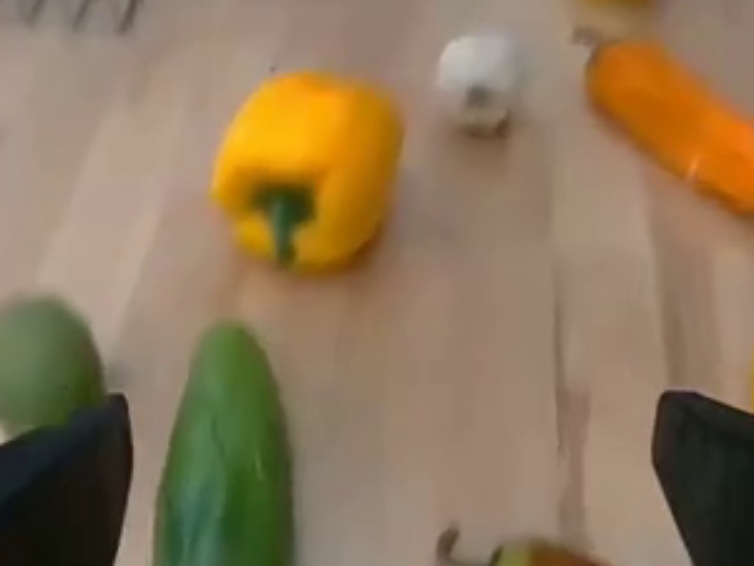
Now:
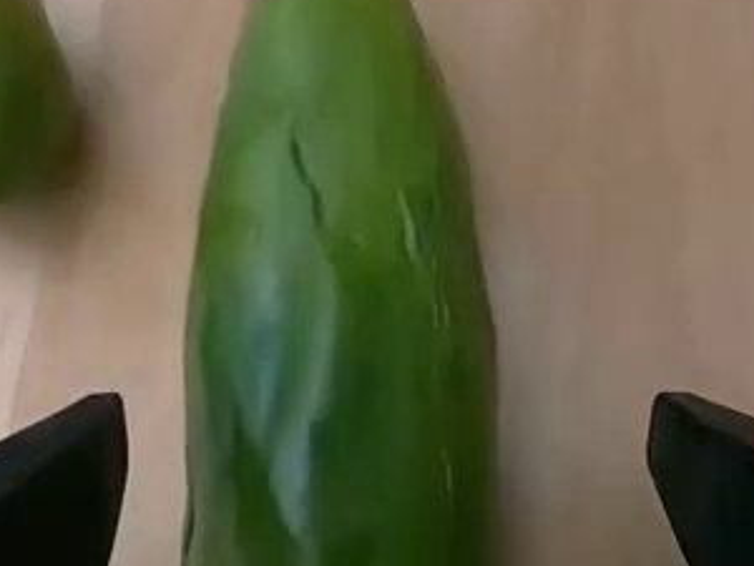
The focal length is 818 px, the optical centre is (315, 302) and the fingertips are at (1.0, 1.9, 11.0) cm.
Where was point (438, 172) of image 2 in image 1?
[273, 442]
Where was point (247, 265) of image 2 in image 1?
[188, 474]
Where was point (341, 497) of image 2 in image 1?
[221, 564]
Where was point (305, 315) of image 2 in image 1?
[211, 495]
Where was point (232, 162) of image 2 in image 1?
[185, 428]
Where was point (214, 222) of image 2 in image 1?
[174, 455]
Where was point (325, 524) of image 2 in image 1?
out of view
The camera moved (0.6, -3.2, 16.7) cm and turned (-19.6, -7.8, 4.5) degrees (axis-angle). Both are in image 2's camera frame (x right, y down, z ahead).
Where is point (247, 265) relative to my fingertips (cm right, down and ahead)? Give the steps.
Same point in image 1: (188, 474)
Lens distortion: small
Without the rotation = (188, 474) rotated by (19.6, 7.8, -4.5) degrees = (305, 195)
Parallax in y = 195 - 265 = -70 px
Pixels from centre = 195 - 302 = -107 px
Depth = (focal length * move down - pixels from centre * move ahead) / parallax = (818 * (-3.2) - (-107) * 16.7) / (-70) = (-2617.6 - (-1786.9)) / (-70) = -830.7 / (-70) = 11.9 cm
Right of the camera = (x - centre x) * depth / focal length = (247 - 315) * 11.9 / 818 = -1.0 cm
Down from the camera = (y - centre y) * depth / focal length = (265 - 302) * 11.9 / 818 = -0.5 cm
From the fingertips = (right, down, depth) - fingertips = (-1.0, -0.5, 11.9) - (1.0, 1.9, 11.0) = (-2.0, -2.4, 0.9) cm
Would closing now pinch that exact spot? no
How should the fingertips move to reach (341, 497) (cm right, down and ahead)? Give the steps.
Same point in image 1: (221, 564)
Lens distortion: small
Without the rotation = (221, 564) rotated by (19.6, 7.8, -4.5) degrees = (345, 277)
Parallax in y = 277 - 497 = -220 px
Pixels from centre = 277 - 302 = -25 px
Depth = (focal length * move down - pixels from centre * move ahead) / parallax = (818 * (-3.2) - (-25) * 16.7) / (-220) = (-2617.6 - (-417.5)) / (-220) = -2200.1 / (-220) = 10.0 cm
Right of the camera = (x - centre x) * depth / focal length = (341 - 315) * 10.0 / 818 = 0.3 cm
Down from the camera = (y - centre y) * depth / focal length = (497 - 302) * 10.0 / 818 = 2.4 cm
From the fingertips = (right, down, depth) - fingertips = (0.3, 2.4, 10.0) - (1.0, 1.9, 11.0) = (-0.7, 0.5, -1.0) cm
Would closing now pinch that exact spot? yes
